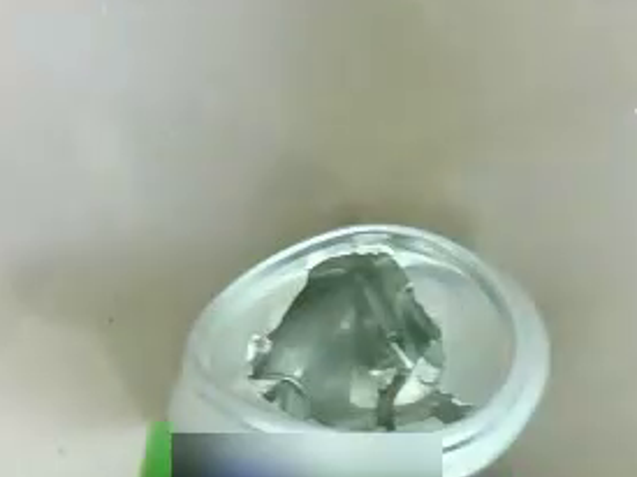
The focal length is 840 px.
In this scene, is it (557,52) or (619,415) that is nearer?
(557,52)

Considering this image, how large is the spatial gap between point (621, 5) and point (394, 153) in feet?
0.150

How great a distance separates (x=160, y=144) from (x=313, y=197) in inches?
1.08

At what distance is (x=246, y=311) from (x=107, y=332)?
3.4cm

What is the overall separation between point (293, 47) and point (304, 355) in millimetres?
49

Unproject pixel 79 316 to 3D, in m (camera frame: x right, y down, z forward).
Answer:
(-0.045, 0.014, 0.152)

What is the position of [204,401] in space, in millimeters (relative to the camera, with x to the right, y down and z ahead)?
(-18, 26, 132)

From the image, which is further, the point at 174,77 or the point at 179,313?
the point at 179,313

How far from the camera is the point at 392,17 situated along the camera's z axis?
128 mm

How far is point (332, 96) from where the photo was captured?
0.438 ft

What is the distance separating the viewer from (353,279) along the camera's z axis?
0.449 feet

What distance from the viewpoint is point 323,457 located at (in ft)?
0.341

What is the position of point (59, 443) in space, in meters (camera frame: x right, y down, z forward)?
(-0.055, 0.043, 0.168)

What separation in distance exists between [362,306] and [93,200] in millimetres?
49

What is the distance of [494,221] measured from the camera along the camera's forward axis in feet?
0.481

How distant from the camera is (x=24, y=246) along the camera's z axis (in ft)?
0.472

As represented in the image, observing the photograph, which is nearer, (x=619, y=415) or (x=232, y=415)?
(x=232, y=415)

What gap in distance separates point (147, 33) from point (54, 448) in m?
0.092

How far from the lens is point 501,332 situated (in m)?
0.135

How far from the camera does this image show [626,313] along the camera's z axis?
0.158 metres

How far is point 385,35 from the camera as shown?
129mm
